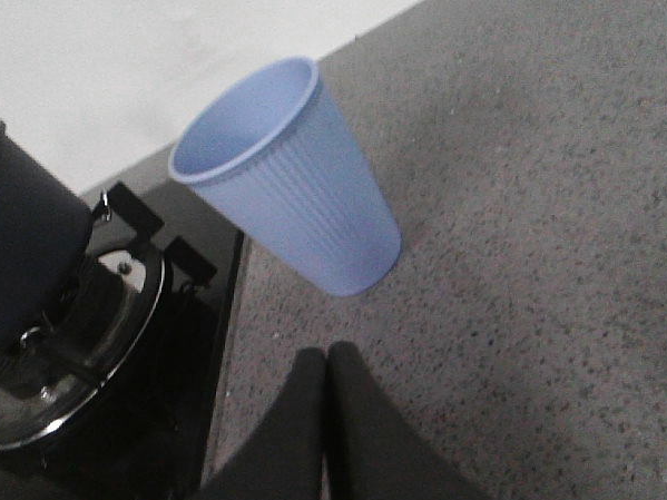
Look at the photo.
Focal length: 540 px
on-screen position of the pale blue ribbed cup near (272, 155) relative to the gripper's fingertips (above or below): above
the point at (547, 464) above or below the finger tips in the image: below
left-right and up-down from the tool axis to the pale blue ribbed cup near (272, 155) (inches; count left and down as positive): (0.9, -1.0)
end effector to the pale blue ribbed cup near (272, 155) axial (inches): 4.7
